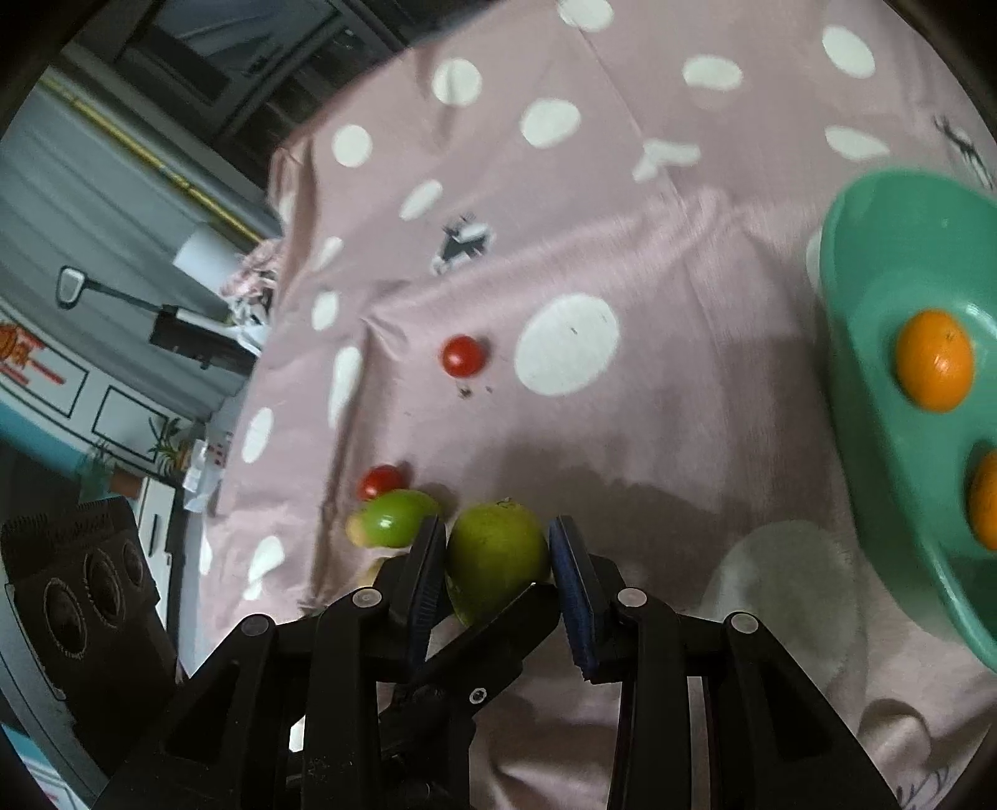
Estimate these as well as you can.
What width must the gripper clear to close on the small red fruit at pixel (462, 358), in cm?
2.9 cm.
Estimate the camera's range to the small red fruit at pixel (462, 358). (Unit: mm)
235 mm.
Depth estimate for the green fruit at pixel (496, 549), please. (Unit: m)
0.101 m.
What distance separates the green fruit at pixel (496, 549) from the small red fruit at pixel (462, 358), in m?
0.155 m.
